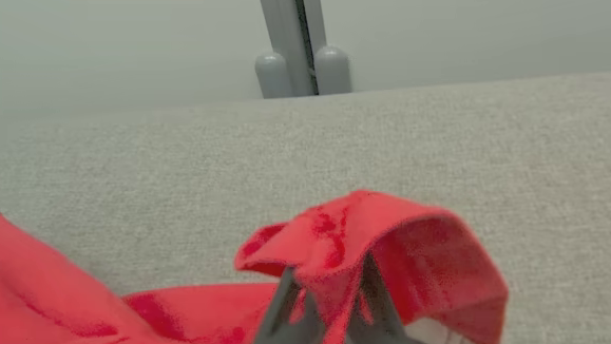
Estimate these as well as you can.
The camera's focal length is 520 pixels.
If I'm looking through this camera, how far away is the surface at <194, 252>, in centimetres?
Roughly 23.6 centimetres from the viewpoint.

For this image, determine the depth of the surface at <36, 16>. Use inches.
About 24.3 inches from the camera.

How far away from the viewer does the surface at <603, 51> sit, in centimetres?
Maybe 55.3 centimetres.

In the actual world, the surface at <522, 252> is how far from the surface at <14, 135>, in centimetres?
Around 33.5 centimetres.

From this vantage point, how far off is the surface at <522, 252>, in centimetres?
That's 20.6 centimetres.

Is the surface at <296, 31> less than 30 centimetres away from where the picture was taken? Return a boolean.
false

